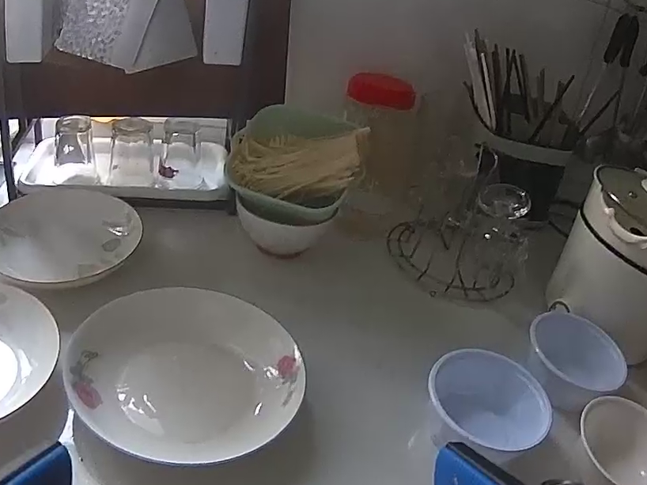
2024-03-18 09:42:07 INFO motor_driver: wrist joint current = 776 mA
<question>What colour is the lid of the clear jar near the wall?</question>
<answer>The jar's lid is red.</answer>
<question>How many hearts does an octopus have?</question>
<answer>An octopus has three hearts.</answer>
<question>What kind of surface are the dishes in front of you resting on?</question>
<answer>A pale, smooth countertop</answer>
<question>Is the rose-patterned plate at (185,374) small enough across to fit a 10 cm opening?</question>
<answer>no</answer>
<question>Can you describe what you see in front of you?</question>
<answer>I see a pale countertop with floral plates on the left and small plastic tubs on the right. Towards the back there are upturned glasses on a tray, stacked bowls holding what look like dry noodles, and a clear jar. A holder full of chopsticks and a white pot with a lid stand at the right.</answer>
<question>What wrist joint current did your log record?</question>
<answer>The log recorded a wrist joint current of 776 mA.</answer>
